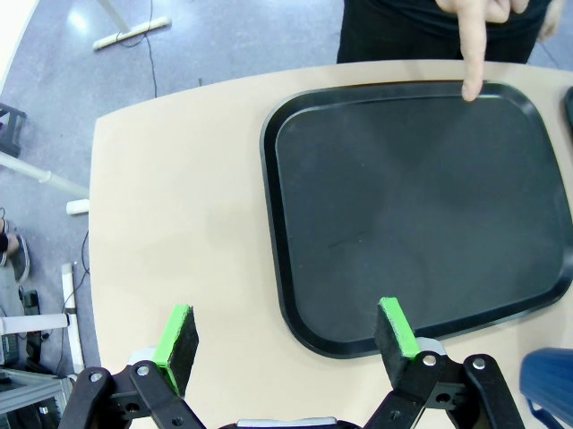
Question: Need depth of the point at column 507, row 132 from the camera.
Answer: The camera is 30.6 cm from the point at column 507, row 132.

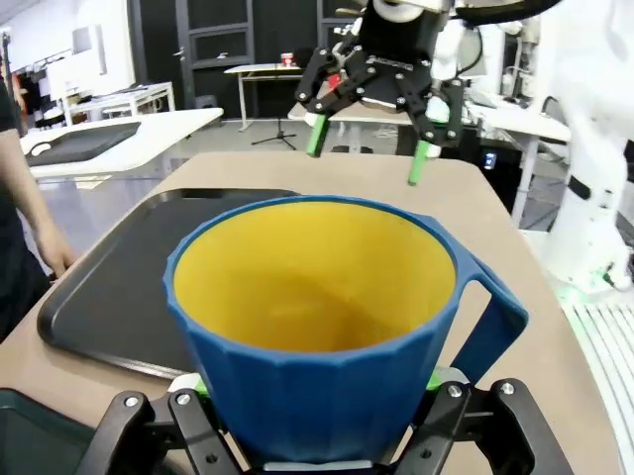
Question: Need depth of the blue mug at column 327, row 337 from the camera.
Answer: The camera is 14.5 cm from the blue mug at column 327, row 337.

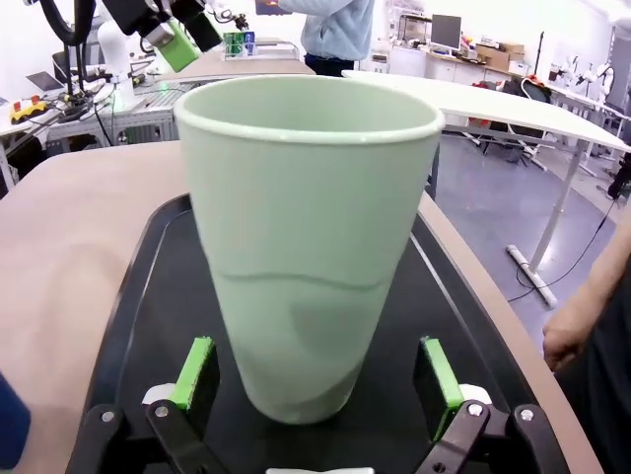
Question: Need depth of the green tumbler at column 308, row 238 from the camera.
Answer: The camera is 9.6 cm from the green tumbler at column 308, row 238.

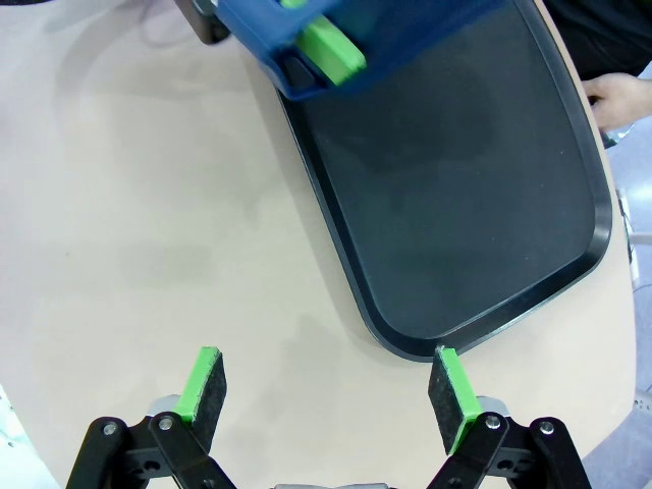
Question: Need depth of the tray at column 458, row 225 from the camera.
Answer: The camera is 25.4 cm from the tray at column 458, row 225.

